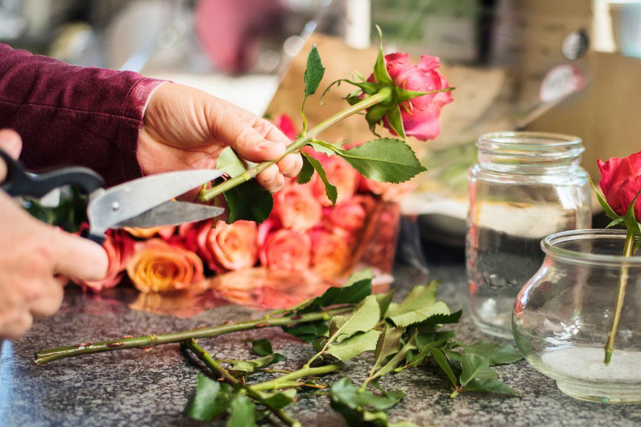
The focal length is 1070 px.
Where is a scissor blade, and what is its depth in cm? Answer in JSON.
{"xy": [140, 197], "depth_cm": 66.8}
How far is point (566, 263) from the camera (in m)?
0.723
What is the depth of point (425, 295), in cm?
83.0
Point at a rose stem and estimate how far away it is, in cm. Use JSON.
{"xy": [183, 335], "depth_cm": 81.2}
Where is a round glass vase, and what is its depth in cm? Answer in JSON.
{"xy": [588, 311], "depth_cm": 71.7}
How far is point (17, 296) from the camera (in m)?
0.618
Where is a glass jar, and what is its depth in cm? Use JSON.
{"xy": [518, 216], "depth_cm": 86.5}
